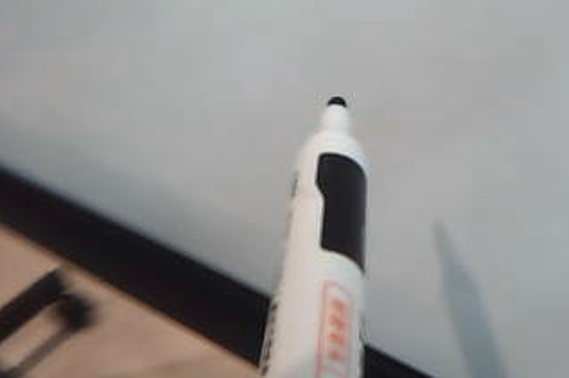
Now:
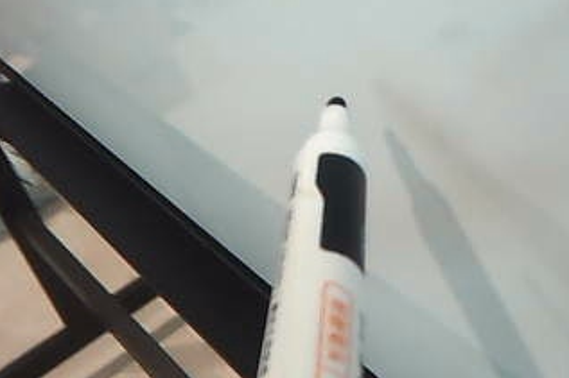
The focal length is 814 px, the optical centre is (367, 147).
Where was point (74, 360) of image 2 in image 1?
out of view
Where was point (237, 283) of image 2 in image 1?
[121, 242]
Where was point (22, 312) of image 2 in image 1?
out of view
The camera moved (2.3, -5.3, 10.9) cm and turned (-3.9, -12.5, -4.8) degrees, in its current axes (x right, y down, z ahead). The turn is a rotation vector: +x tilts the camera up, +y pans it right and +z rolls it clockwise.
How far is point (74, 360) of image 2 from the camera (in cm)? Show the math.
Match in image 1: out of view, so can't triangulate
Depth by eye ≈ 131.4 cm
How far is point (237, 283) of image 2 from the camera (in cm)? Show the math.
Match in image 1: (121, 242)
Lens distortion: small
Without the rotation = (121, 242) rotated by (3.9, 12.5, 4.8) degrees = (302, 171)
Disparity in y = 171 - 283 = -112 px
Pixels from centre = 171 - 147 = 24 px
Depth = (focal length · move down - pixels from centre · move ahead) / disparity = (814 · (-5.3) - 24 · 10.9) / (-112) = (-4314.2 - 261.6) / (-112) = -4575.8 / (-112) = 40.9 cm
